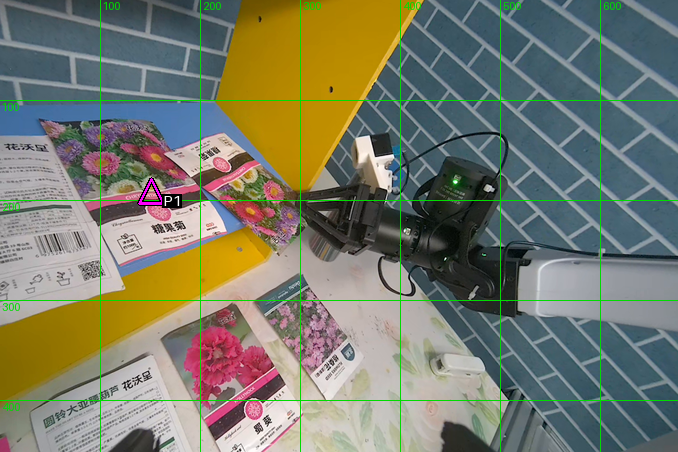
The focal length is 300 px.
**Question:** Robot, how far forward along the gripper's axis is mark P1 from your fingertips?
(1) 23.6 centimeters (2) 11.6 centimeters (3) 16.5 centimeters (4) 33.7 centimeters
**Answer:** (1) 23.6 centimeters

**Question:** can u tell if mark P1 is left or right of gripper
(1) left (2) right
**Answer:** (1) left

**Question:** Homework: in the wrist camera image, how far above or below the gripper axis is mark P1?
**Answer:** Up: 1.0 centimeters

